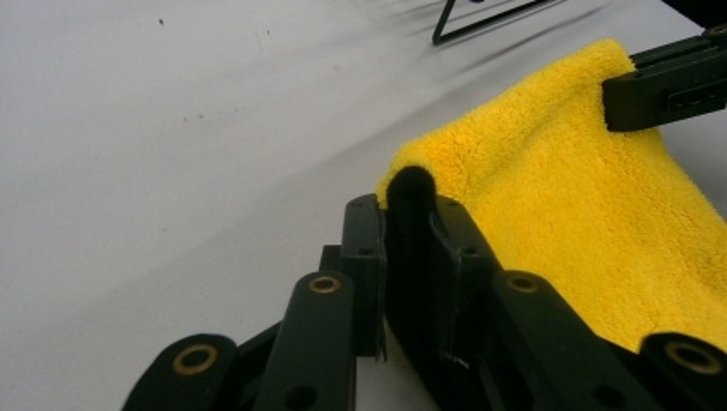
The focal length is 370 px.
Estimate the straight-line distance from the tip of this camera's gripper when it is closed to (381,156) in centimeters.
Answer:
5.7

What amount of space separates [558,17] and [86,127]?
306 mm

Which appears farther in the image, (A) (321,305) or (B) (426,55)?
(B) (426,55)

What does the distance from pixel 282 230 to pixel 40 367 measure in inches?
2.94

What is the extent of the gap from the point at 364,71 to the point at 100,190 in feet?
0.420

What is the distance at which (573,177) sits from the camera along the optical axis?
142 mm

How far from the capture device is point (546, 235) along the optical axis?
0.134 metres

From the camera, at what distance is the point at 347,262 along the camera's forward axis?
3.00 inches

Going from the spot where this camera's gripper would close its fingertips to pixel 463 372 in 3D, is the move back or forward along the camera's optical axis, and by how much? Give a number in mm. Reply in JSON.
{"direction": "back", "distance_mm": 31}

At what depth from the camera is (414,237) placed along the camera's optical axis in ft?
0.302

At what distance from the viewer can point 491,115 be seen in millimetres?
102

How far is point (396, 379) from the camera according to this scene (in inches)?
4.05

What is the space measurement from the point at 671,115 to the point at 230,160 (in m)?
0.166

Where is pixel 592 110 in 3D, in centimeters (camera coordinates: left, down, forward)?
(-9.1, -3.7, 14.5)

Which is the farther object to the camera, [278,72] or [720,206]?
[720,206]

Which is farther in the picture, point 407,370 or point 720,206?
point 720,206

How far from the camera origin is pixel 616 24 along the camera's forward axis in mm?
295

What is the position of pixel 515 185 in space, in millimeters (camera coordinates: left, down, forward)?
(-53, -7, 128)

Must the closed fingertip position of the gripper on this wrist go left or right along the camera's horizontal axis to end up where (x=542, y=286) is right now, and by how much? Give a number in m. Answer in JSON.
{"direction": "right", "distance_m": 0.022}

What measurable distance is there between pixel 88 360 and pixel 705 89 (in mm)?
214

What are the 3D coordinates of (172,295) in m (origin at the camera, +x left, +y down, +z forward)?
(0.058, 0.028, 0.114)

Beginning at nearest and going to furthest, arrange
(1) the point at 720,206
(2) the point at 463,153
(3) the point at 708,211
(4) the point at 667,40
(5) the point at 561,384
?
(5) the point at 561,384 < (2) the point at 463,153 < (3) the point at 708,211 < (1) the point at 720,206 < (4) the point at 667,40

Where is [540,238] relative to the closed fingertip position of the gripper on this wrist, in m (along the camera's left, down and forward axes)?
(-0.053, 0.006, 0.020)

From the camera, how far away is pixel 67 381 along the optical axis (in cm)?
9.7

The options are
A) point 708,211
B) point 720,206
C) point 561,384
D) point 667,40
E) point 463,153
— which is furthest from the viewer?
point 667,40

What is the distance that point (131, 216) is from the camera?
0.123 metres

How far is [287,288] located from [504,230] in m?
0.076
